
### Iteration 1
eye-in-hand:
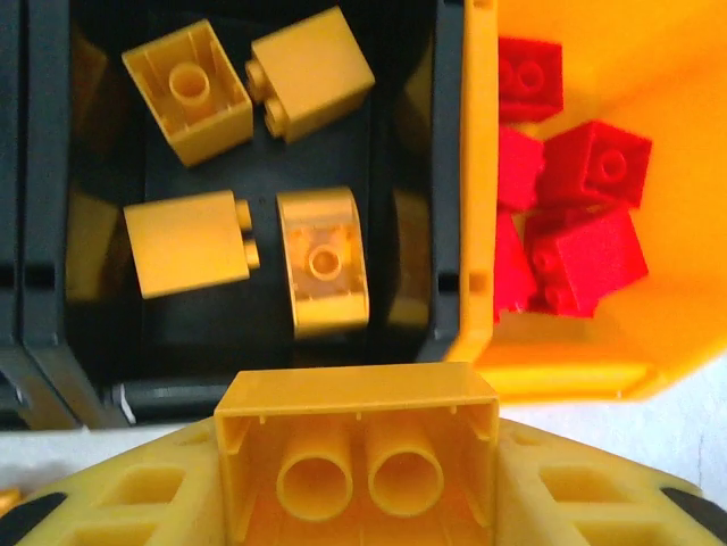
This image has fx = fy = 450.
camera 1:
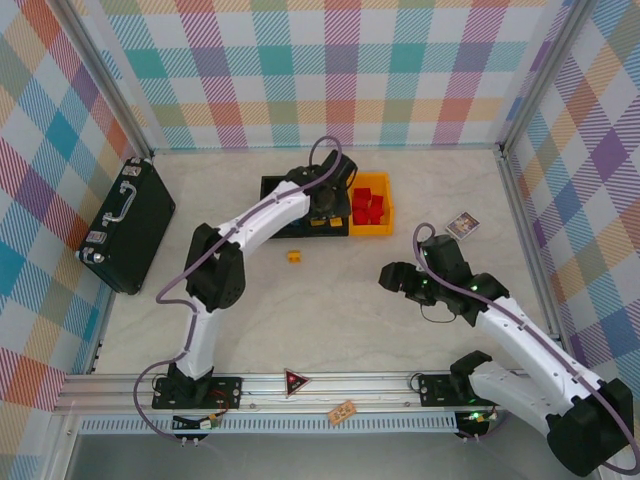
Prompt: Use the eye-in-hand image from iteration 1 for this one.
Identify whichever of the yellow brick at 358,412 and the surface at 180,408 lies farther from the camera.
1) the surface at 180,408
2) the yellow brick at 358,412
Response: 1

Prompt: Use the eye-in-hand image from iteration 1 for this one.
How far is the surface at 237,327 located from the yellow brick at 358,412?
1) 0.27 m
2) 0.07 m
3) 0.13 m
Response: 3


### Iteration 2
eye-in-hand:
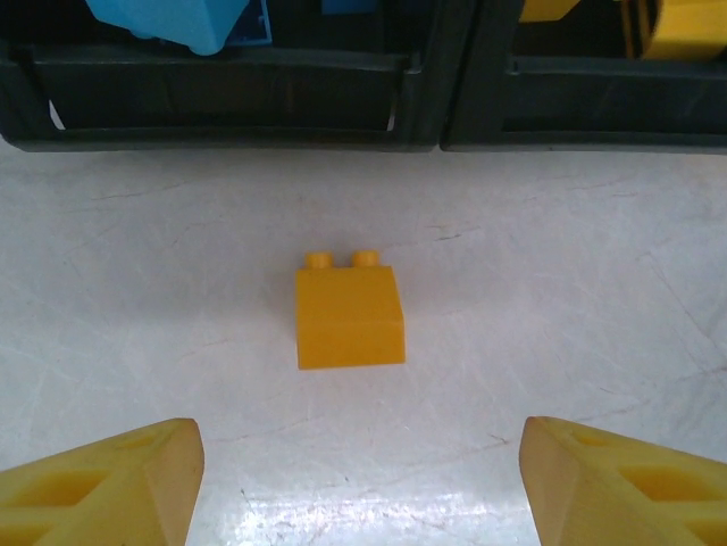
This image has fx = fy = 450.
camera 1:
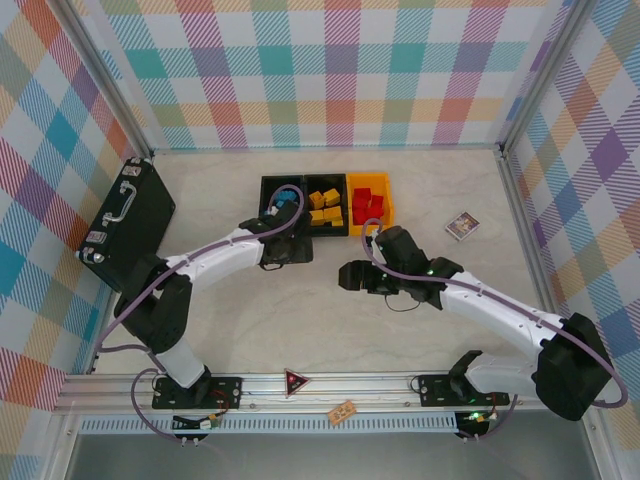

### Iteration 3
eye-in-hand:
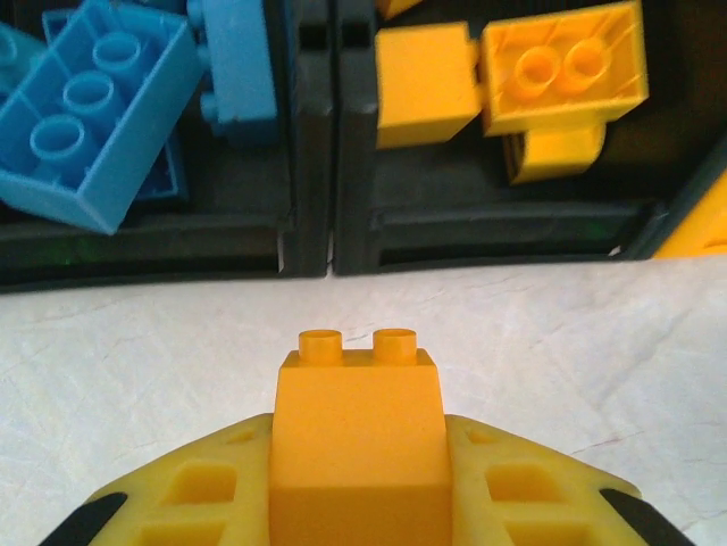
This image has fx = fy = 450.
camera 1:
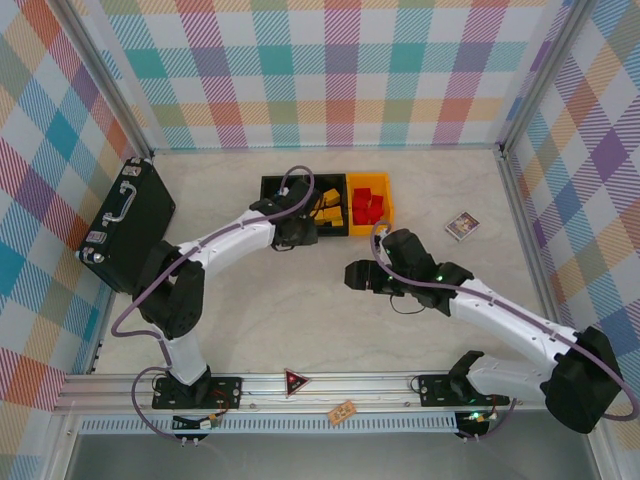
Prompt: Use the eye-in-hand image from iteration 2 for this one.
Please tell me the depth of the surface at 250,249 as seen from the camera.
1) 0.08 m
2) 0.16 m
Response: 2

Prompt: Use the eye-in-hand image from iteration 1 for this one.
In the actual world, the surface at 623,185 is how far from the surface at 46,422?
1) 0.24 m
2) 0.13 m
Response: 1

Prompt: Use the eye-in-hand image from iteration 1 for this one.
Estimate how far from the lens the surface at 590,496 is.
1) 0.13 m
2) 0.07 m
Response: 2

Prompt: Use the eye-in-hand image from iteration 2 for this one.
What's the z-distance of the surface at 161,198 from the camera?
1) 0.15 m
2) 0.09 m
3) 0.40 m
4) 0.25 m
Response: 1

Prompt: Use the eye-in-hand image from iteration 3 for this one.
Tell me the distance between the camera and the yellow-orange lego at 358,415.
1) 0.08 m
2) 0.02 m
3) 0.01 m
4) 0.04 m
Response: 1

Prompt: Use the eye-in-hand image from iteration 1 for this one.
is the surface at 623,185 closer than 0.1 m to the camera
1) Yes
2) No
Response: 2

